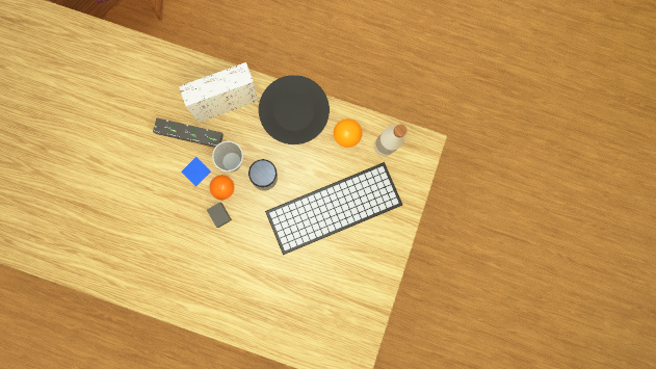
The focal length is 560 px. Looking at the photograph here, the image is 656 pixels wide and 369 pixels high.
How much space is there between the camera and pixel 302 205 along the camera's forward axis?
1.53 meters

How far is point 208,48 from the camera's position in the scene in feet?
7.78

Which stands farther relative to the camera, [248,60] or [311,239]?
[248,60]

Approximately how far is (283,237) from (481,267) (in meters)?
1.15

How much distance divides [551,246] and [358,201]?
1.21m

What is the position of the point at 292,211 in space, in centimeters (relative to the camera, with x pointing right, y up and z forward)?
(-9.8, -7.4, 152.9)

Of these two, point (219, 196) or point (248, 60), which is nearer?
point (219, 196)

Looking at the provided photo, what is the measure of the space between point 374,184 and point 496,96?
1.13 metres

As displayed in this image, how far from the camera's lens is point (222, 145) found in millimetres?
1455

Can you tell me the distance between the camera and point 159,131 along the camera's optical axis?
151.0 cm

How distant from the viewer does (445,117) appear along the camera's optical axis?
241.3 centimetres

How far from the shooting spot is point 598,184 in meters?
2.43

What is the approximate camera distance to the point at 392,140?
4.623 ft

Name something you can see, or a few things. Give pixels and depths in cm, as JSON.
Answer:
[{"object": "can", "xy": [263, 175], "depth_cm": 144.0}, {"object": "cup", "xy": [228, 156], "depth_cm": 154.4}, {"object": "tile", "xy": [195, 172], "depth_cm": 153.4}, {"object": "box", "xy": [219, 93], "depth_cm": 136.0}]

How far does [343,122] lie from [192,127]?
1.359 feet

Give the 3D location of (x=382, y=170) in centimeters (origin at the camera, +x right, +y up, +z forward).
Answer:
(14.8, 3.7, 155.7)

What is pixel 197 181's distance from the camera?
153.2cm
